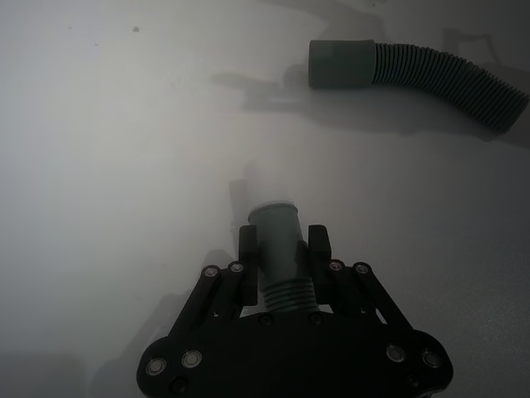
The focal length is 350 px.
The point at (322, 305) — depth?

14.8 centimeters

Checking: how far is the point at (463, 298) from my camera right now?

17.2 centimeters

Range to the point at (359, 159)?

20.2 centimeters

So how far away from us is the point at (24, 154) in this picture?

17.5 centimeters

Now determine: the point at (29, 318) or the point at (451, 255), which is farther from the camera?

the point at (451, 255)

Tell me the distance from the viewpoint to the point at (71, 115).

19.0 centimeters

